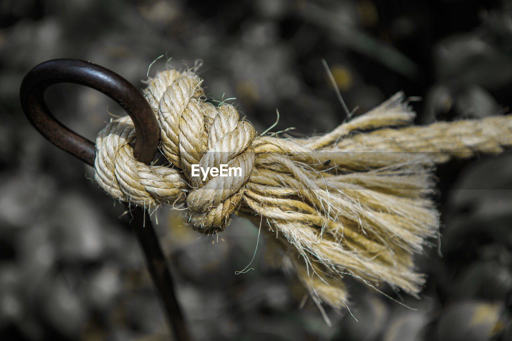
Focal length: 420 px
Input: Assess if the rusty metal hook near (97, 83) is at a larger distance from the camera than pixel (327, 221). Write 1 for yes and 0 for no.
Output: 0
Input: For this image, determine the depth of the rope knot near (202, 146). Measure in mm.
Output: Approximately 128 mm
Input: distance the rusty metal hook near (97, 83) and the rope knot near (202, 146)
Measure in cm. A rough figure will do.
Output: Approximately 3 cm
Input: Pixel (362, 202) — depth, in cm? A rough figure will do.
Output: Approximately 14 cm
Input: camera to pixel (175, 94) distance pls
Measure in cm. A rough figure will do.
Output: Approximately 13 cm
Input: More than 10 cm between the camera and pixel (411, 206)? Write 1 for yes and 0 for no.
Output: 1
